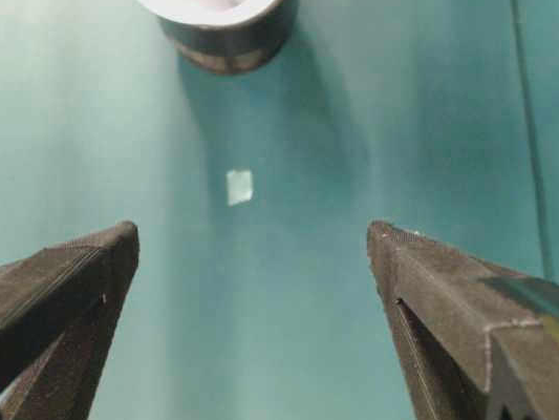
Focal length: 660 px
For this image, determine the depth of the spot seen at (230, 44). (in centimeters) Round it. Spell it out.
Answer: thirty centimetres
Say the depth of the spot at pixel (184, 172). (in centimeters) Round it. Spell it out.
Answer: thirty-four centimetres
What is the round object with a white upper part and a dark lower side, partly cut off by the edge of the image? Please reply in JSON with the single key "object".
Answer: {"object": "a cup or similar round container"}
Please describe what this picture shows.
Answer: The picture shows a blurry view past two dark, textured gripper fingers towards a teal surface, on which there are a small pale square and, at the top edge, a partly visible round, cup-like object with a white rim or interior and a dark lower side.
How far does the spot at pixel (163, 410) lie from the point of view of this shot? (in centimeters) Round it. Spell it out.
Answer: thirty-two centimetres
Depth to the spot at pixel (138, 187), please. (in centimeters) Round it. Spell it out.
Answer: thirty-four centimetres
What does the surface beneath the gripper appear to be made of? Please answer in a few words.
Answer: Possibly painted wood or laminate
